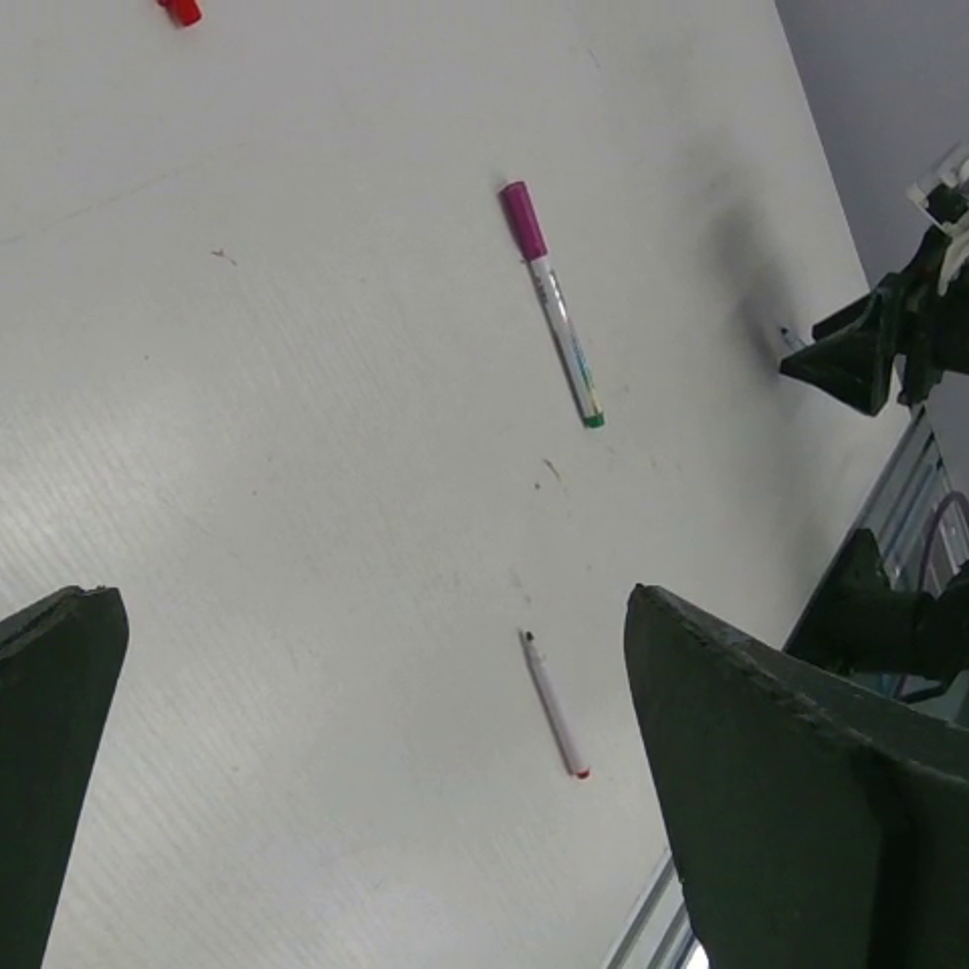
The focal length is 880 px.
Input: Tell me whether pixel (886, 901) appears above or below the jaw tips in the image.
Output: below
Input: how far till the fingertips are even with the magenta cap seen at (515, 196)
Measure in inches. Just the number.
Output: 13.2
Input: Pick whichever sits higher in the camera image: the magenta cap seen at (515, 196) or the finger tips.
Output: the magenta cap seen at (515, 196)
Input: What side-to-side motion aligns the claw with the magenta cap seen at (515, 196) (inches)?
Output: right: 2.9
